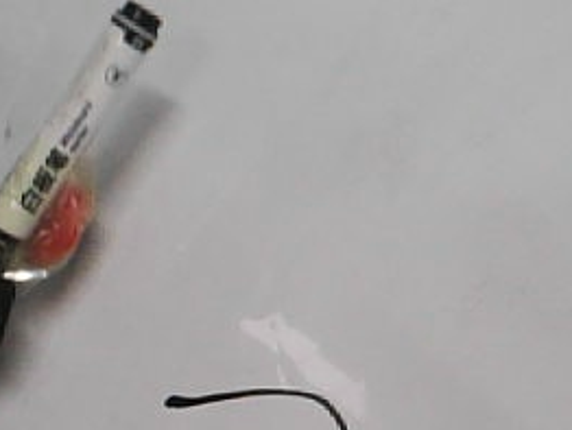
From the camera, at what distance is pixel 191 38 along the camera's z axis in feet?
1.202

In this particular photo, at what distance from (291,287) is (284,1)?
9.9 cm

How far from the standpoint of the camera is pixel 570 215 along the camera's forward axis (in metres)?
0.280

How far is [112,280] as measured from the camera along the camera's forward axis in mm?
349

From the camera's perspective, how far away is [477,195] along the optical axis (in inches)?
11.62

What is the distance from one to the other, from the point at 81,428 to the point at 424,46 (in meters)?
0.158

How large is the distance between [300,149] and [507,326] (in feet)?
0.289

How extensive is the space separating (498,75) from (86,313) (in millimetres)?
152

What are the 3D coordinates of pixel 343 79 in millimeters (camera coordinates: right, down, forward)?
(18, -42, 330)

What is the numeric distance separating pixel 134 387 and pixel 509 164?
13.3cm

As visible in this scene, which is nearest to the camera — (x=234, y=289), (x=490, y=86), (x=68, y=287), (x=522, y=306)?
(x=522, y=306)

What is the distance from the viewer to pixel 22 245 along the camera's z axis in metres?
0.332

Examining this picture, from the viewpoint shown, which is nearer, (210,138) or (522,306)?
(522,306)

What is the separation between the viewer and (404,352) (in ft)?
0.957

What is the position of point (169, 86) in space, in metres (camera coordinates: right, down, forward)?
(-0.040, -0.044, 0.364)

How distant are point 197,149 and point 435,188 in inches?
3.42

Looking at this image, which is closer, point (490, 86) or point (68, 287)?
point (490, 86)

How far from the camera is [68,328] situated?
35.2 centimetres

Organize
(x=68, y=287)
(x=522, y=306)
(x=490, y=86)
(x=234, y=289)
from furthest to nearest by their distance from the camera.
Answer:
1. (x=68, y=287)
2. (x=234, y=289)
3. (x=490, y=86)
4. (x=522, y=306)

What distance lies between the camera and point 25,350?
1.175 feet

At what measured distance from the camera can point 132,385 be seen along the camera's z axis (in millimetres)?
333

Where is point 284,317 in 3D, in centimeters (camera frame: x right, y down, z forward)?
(0.0, 3.0, 31.4)

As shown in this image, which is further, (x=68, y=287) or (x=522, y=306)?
(x=68, y=287)
